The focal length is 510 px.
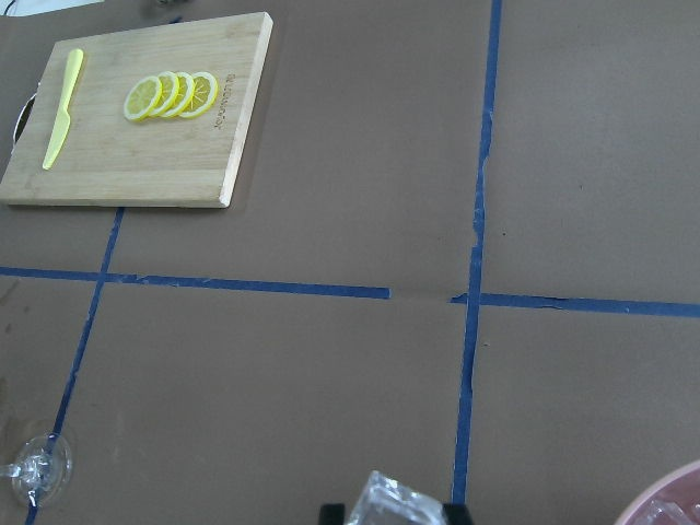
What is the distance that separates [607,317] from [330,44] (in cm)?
39.6

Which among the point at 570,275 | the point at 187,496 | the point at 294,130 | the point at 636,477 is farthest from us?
the point at 294,130

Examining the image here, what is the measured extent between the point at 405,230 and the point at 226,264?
18.2 cm

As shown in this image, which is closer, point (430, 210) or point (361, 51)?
point (430, 210)

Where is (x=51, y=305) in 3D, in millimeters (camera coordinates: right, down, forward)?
(-332, 50, 560)

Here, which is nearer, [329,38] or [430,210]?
[430,210]

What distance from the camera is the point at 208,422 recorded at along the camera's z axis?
457 millimetres

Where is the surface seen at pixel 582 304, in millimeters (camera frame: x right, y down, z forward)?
(179, 34, 392)

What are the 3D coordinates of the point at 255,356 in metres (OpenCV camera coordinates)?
(-0.088, 0.087, 0.464)

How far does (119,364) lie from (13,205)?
0.951 ft

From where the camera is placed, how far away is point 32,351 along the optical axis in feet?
1.79

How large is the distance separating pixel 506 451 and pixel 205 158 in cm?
40.4

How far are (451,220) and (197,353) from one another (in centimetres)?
26.9

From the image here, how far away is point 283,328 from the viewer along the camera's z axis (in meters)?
0.46

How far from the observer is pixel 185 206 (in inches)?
21.10

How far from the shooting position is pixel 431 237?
448 mm

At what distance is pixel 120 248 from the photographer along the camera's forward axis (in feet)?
1.82

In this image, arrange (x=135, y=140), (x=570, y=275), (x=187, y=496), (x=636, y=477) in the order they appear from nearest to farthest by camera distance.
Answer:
(x=636, y=477)
(x=570, y=275)
(x=187, y=496)
(x=135, y=140)

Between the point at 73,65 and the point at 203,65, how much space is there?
0.654 feet

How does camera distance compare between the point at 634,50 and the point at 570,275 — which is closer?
the point at 570,275

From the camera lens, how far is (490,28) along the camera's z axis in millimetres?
500

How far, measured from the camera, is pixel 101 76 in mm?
636

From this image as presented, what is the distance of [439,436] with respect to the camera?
1.289 feet
